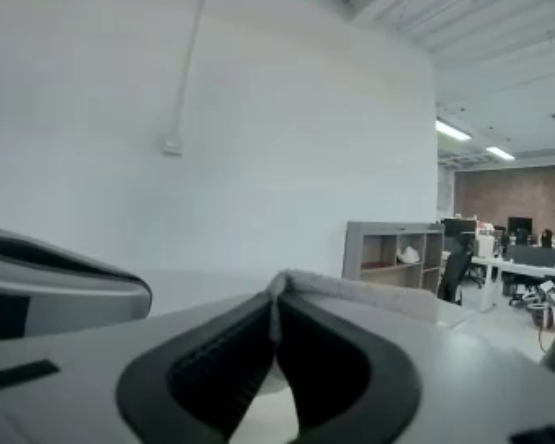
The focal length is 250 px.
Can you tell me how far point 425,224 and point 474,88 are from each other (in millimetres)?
2139

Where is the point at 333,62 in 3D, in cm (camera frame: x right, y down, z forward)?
(36.8, -99.1, 131.5)

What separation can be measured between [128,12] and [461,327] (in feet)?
8.840

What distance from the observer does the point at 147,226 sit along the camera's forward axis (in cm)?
103.1

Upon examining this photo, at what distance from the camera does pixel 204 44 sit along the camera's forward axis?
3.272 feet

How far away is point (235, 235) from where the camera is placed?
120.4 centimetres

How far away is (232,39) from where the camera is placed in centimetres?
104.8

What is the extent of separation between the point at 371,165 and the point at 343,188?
28.0cm

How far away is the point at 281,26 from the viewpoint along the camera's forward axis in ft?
3.749

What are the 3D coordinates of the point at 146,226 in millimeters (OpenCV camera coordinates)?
(-582, 35, 1028)

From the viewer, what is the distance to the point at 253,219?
1.231 m

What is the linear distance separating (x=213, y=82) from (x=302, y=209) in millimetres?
816

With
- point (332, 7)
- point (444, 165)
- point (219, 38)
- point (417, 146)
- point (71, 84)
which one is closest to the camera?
point (71, 84)

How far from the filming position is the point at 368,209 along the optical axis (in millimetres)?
1540

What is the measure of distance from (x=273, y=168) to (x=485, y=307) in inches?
153.40

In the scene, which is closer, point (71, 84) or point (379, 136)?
point (71, 84)

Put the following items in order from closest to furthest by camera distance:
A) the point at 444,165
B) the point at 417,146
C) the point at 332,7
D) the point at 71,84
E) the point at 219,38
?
the point at 71,84
the point at 219,38
the point at 332,7
the point at 417,146
the point at 444,165

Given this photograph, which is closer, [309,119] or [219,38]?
[219,38]

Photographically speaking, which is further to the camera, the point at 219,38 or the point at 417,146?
the point at 417,146

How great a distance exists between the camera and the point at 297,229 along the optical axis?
1.340m

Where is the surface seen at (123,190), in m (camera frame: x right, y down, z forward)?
(-0.674, -0.116, 0.965)

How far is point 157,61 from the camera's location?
3.030 ft

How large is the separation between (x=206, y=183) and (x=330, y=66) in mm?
1055
